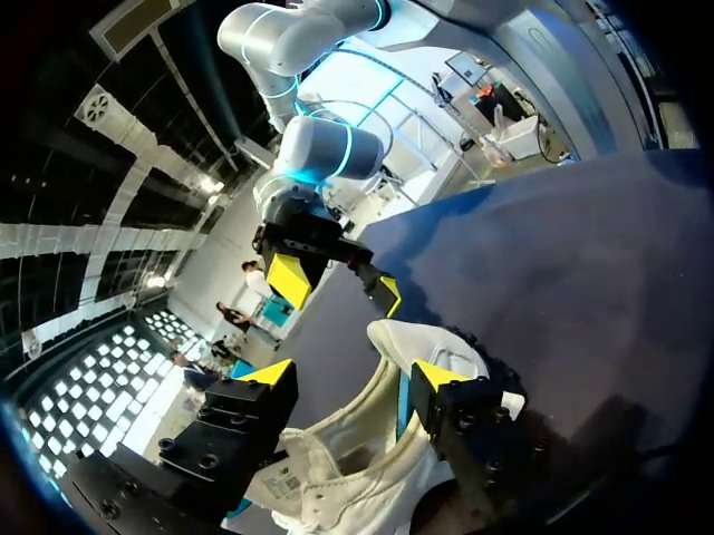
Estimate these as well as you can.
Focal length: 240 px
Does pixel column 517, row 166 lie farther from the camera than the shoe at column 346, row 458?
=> yes
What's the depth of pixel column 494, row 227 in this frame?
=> 0.277 m
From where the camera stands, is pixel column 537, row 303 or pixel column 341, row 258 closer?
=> pixel column 537, row 303
